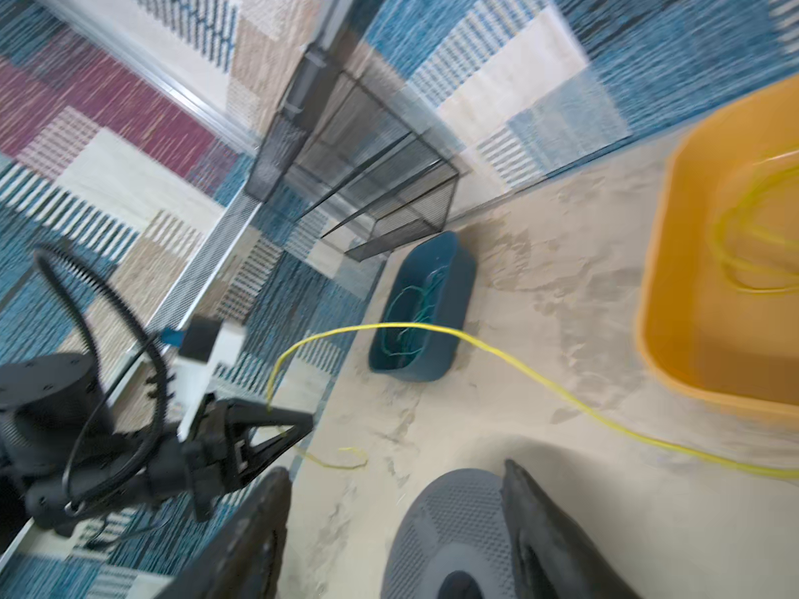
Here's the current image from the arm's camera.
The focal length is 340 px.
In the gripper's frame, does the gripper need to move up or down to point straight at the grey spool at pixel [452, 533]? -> down
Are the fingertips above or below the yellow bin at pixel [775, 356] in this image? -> Below
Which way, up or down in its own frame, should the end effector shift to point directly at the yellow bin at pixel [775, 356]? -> down
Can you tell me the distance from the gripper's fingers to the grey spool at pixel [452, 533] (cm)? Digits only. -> 25.3
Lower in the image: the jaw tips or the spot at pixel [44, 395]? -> The jaw tips
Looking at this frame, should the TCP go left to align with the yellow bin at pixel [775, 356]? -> Nope
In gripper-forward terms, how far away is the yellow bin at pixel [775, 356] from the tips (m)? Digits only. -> 0.129
